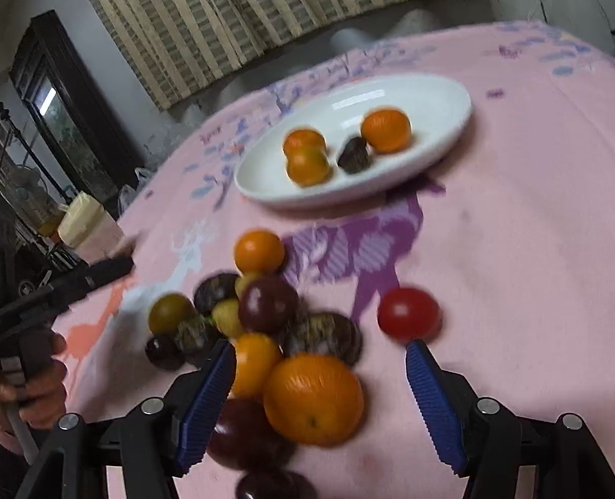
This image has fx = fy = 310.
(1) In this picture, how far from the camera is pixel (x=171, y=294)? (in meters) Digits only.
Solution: 0.232
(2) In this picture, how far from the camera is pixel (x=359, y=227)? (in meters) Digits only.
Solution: 0.221
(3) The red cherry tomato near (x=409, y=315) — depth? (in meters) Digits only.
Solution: 0.135
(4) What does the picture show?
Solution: A gripper reaches toward a cluster of orange, green and dark red fruits on a pink patterned cloth, with a white dish holding more fruit behind them.
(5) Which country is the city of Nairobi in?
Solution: Kenya
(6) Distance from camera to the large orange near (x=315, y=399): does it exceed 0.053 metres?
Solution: yep
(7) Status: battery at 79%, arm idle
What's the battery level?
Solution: 79%
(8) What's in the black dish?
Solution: The dish is white, not black, and it holds a few orange fruits and a small dark item.
